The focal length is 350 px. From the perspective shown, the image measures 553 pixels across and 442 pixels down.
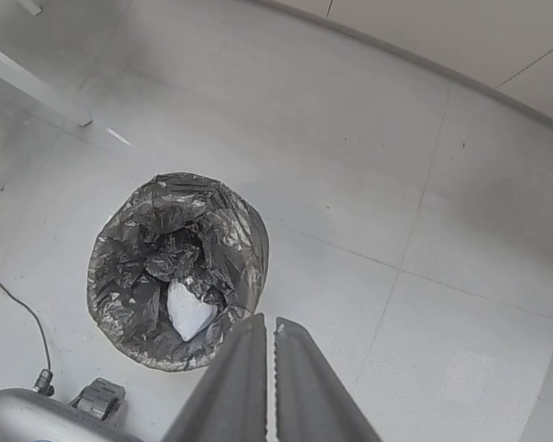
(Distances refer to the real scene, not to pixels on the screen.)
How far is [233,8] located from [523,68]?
63.7cm

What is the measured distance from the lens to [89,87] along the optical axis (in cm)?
70.8

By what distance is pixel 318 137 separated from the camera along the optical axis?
2.395 ft

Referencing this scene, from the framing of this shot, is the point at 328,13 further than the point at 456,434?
No

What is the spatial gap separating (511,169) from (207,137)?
709 mm

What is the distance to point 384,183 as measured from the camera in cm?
73.4

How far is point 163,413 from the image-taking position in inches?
27.95

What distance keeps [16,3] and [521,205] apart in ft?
4.644

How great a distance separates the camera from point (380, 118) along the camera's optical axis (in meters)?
0.736

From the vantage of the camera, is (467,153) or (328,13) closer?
(328,13)

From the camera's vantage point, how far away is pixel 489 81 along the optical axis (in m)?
0.609

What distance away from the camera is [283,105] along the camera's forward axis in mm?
727

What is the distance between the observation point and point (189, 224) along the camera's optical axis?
51.8 cm

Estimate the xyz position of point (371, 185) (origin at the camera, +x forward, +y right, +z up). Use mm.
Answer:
(732, 200, 70)

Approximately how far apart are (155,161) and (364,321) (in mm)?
545

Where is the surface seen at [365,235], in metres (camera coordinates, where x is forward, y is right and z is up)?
(0.732, 0.184, -0.033)

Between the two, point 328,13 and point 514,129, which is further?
point 514,129

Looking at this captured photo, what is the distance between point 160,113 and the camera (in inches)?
28.15

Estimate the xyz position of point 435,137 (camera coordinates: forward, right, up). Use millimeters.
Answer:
(740, 359, 174)

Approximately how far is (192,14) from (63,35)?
340 mm

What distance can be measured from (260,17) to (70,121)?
50.4 centimetres
